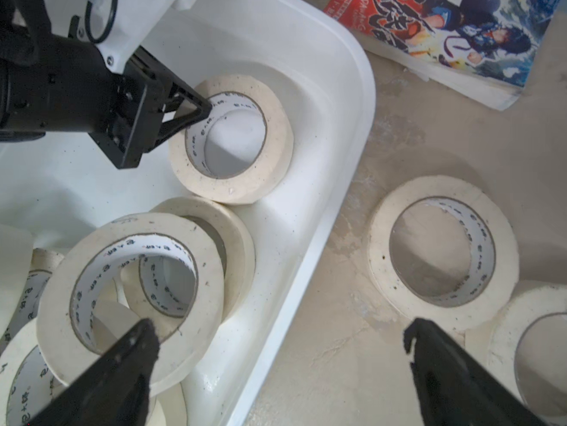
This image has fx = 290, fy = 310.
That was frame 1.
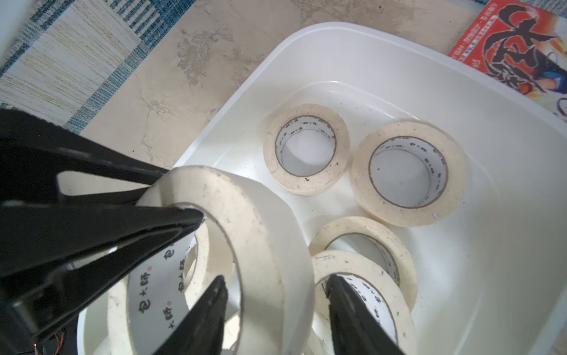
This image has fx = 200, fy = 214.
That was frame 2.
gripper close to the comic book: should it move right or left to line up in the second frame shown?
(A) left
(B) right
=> (B)
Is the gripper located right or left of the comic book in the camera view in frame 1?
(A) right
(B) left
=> (B)
